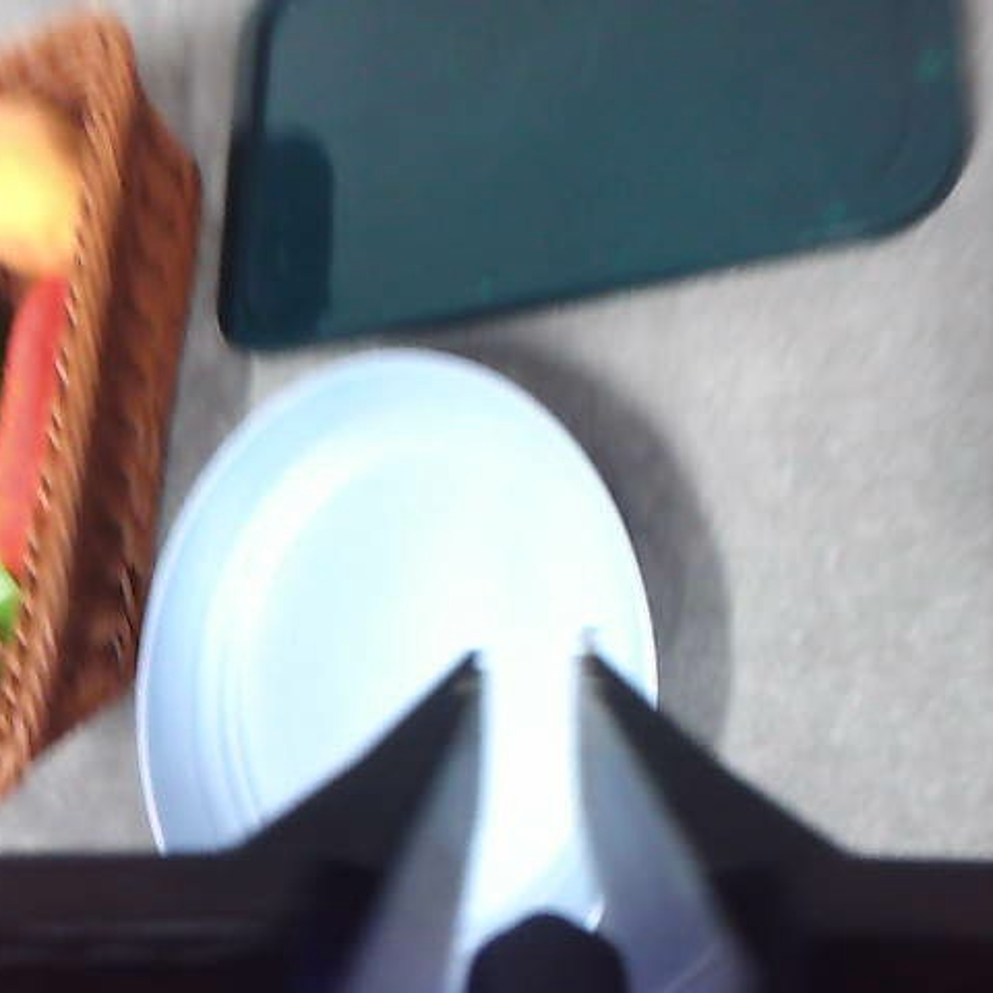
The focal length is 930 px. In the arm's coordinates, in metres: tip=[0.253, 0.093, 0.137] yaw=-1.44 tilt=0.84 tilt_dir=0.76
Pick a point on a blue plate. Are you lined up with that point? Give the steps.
Blue plate: pixel (389, 520)
Spot straight below the gripper: (825, 738)
Offset right in the image ~ -0.138 m
Offset up in the image ~ 0.071 m
Image right, in the arm's axes = (cos(yaw), sin(yaw)) = (cos(-1.44), sin(-1.44)) = (0.130, -0.991)
Image up, in the arm's axes = (-sin(yaw), cos(yaw)) = (0.991, 0.130)
Move = offset right * image right + offset up * image up = -0.138 * (0.130, -0.991) + 0.071 * (0.991, 0.130) = (0.052, 0.146) m
New position = tip + move = (0.253, 0.093) + (0.052, 0.146) = (0.305, 0.239) m
Length of the move = sqrt(0.052**2 + 0.146**2) = 0.155 m
Lined up (within 0.02 m)? 0.155 >= 0.02, so no
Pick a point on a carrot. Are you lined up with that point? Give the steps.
Carrot: pixel (15, 416)
Spot straight below the gripper: (825, 738)
Offset right in the image ~ -0.282 m
Offset up in the image ~ 0.118 m
Image right, in the arm's axes = (cos(yaw), sin(yaw)) = (cos(-1.44), sin(-1.44)) = (0.130, -0.991)
Image up, in the arm's axes = (-sin(yaw), cos(yaw)) = (0.991, 0.130)
Move = offset right * image right + offset up * image up = -0.282 * (0.130, -0.991) + 0.118 * (0.991, 0.130) = (0.080, 0.295) m
New position = tip + move = (0.253, 0.093) + (0.080, 0.295) = (0.333, 0.388) m
Length of the move = sqrt(0.080**2 + 0.295**2) = 0.306 m
Lined up (within 0.02 m)? 0.306 >= 0.02, so no
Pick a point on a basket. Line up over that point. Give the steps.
Basket: pixel (131, 394)
Spot straight below the gripper: (825, 738)
Offset right in the image ~ -0.223 m
Offset up in the image ~ 0.118 m
Image right, in the arm's axes = (cos(yaw), sin(yaw)) = (cos(-1.44), sin(-1.44)) = (0.130, -0.991)
Image up, in the arm's axes = (-sin(yaw), cos(yaw)) = (0.991, 0.130)
Move = offset right * image right + offset up * image up = -0.223 * (0.130, -0.991) + 0.118 * (0.991, 0.130) = (0.088, 0.236) m
New position = tip + move = (0.253, 0.093) + (0.088, 0.236) = (0.341, 0.329) m
Length of the move = sqrt(0.088**2 + 0.236**2) = 0.252 m
Lined up to begin with (within 0.02 m)? 0.252 >= 0.02, so no
